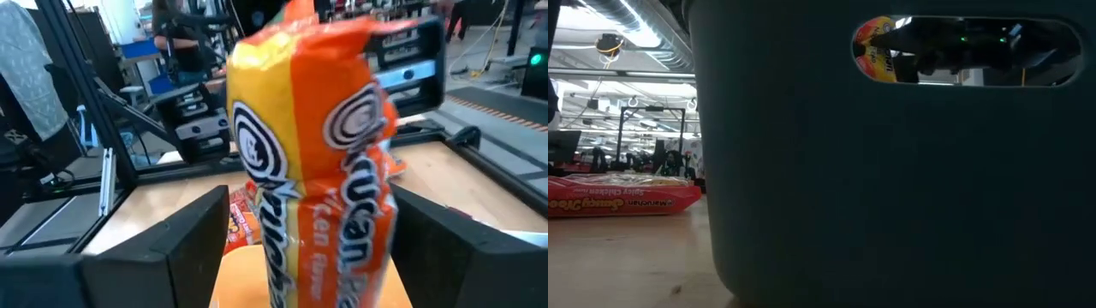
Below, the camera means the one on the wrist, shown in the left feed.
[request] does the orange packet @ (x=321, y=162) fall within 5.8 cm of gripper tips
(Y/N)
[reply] Y
